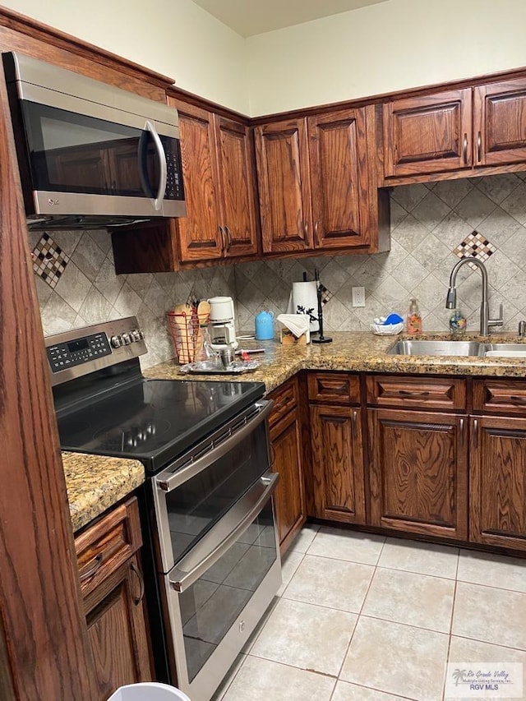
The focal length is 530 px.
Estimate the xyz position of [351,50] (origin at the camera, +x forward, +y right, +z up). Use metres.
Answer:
(2.65, 0.44, 1.49)

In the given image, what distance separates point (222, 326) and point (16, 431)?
6.04 ft

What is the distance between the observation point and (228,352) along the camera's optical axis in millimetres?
2297

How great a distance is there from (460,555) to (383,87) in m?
2.23

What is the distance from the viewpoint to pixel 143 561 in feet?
4.68

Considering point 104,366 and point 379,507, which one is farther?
point 379,507

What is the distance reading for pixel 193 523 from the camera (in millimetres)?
1547

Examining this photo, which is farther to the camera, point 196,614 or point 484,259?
point 484,259

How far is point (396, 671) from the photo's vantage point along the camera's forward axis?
5.79 ft

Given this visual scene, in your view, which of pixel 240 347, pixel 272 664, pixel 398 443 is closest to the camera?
pixel 272 664

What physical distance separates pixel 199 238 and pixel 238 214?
416 millimetres

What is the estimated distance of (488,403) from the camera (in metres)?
2.17

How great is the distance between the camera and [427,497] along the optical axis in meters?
2.36

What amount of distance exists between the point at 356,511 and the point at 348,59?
222cm

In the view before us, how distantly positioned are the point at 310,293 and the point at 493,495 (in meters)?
1.31

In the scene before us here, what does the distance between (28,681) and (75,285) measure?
154cm

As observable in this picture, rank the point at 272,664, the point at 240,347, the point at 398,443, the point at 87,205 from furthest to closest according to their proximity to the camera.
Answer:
1. the point at 240,347
2. the point at 398,443
3. the point at 272,664
4. the point at 87,205

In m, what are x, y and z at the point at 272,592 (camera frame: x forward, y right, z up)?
(2.06, 0.04, -0.94)

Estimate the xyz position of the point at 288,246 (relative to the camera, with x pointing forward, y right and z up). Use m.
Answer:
(2.77, 0.13, 0.54)

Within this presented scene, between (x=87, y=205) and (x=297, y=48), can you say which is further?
(x=297, y=48)

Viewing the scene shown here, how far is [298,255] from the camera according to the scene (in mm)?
2771

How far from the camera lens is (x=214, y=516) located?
64.6 inches

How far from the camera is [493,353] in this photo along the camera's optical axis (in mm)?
2541
